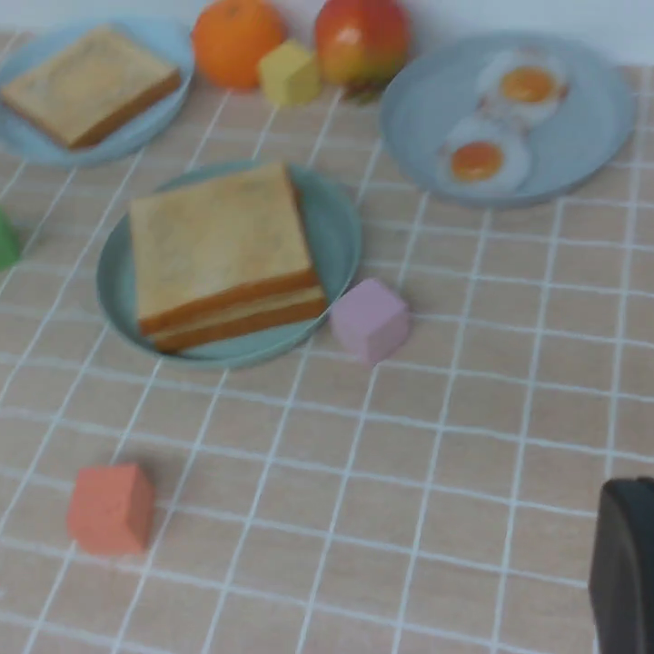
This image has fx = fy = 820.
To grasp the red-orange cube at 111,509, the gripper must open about 5 cm.
